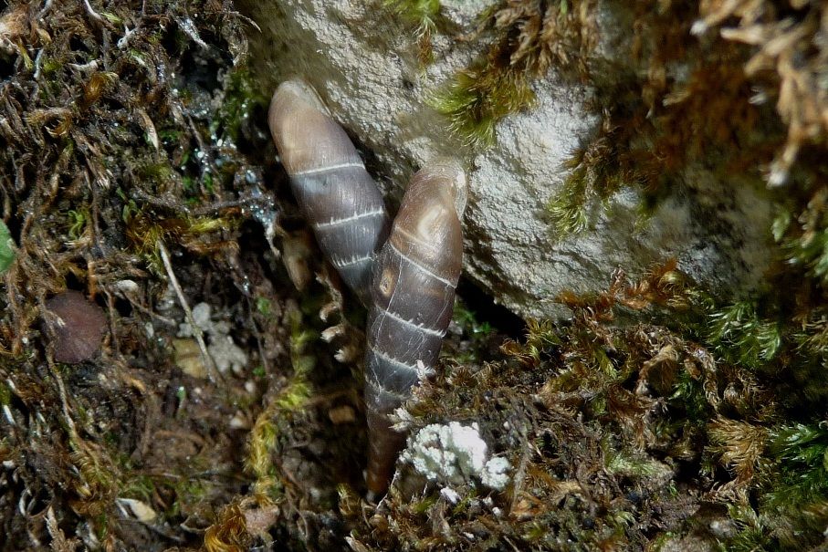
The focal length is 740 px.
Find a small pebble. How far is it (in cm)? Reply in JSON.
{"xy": [75, 327], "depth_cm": 4.2}
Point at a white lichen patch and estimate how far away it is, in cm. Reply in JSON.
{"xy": [455, 456], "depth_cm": 3.6}
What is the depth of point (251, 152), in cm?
4.5
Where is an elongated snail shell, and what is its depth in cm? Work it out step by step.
Position in the image: (412, 304)
Endpoints: (371, 490), (445, 161)
Size in pixels = sqrt((445 - 371)^2 + (490 - 161)^2) = 337 px
Physical size ≈ 1.8 cm
Depth = focal length * physical size / size in pixels = 740 * 1.8 / 337 = 4.0 cm
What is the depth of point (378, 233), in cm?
4.1
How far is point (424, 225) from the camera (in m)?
0.038
